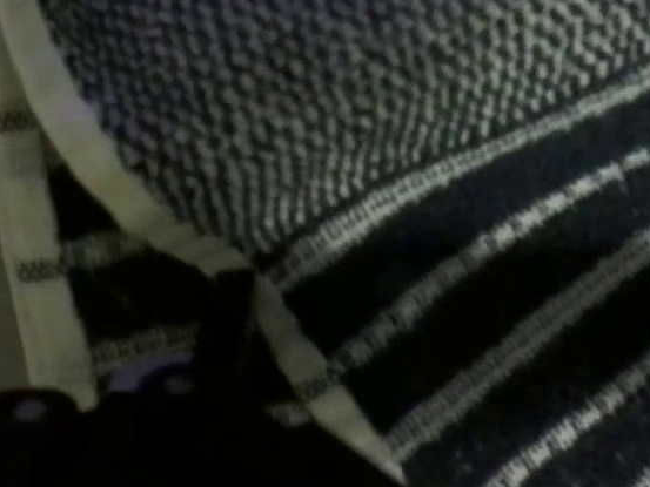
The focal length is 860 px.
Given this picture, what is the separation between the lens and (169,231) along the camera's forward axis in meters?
0.143

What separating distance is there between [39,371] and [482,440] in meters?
0.081

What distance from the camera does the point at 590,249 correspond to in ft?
0.525

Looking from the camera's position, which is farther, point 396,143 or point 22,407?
point 396,143

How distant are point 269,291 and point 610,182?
0.220ft

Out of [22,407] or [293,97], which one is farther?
[293,97]

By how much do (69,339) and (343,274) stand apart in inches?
1.95

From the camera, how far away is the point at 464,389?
156 mm

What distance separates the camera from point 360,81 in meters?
0.145

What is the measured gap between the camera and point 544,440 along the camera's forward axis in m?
0.159

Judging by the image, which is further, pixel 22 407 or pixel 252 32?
pixel 252 32

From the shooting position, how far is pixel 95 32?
14.3 centimetres

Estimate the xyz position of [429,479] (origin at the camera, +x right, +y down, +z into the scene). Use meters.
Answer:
(0.018, 0.042, 0.154)

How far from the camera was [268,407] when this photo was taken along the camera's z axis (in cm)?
11.3

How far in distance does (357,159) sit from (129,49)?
0.042m

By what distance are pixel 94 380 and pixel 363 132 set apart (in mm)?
64

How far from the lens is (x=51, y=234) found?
0.497ft

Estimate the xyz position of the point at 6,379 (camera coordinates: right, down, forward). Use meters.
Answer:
(-0.059, 0.025, 0.159)

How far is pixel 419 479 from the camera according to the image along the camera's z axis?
6.05 inches

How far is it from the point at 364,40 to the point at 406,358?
0.056 metres

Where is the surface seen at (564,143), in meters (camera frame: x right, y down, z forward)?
(0.044, -0.018, 0.157)
